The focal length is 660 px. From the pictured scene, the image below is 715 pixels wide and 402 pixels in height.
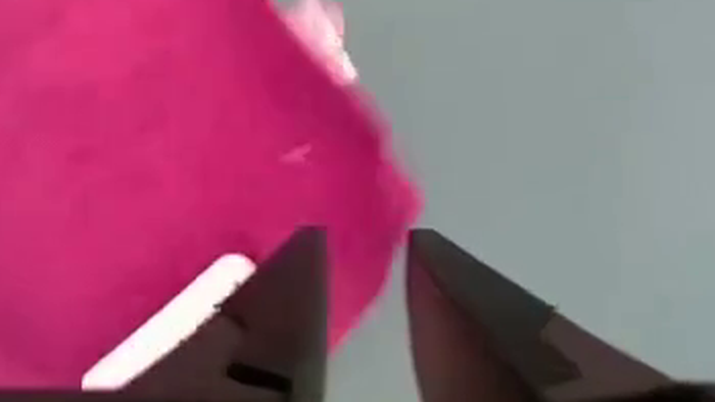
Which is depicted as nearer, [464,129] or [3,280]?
[3,280]

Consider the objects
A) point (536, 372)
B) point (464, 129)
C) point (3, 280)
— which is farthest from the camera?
point (464, 129)

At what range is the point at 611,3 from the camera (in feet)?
0.82

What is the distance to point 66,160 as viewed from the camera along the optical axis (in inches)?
6.41

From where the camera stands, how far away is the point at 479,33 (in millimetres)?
226

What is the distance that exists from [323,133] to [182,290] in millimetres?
62

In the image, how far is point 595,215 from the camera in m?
0.23

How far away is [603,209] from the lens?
23.6 centimetres

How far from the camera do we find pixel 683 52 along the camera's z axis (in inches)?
10.32

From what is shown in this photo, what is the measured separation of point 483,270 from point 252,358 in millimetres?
38

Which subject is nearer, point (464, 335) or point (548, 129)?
point (464, 335)

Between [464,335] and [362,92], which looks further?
[362,92]

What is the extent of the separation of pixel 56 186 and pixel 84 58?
3.7 cm

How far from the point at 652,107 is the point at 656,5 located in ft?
0.14

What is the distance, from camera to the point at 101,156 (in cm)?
16.7

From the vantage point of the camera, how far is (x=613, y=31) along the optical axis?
0.819 ft

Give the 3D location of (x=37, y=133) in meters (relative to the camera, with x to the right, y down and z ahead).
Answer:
(-0.081, -0.017, 0.160)

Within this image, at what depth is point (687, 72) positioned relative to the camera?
26.1 cm

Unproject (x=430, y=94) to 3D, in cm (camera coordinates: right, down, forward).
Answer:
(2.3, -3.5, 21.5)

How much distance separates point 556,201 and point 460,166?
0.124 ft

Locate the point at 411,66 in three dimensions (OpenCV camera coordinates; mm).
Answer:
(17, -44, 214)

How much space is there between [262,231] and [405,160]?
0.05 meters

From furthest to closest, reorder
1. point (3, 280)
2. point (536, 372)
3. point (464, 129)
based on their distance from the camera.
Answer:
point (464, 129)
point (3, 280)
point (536, 372)
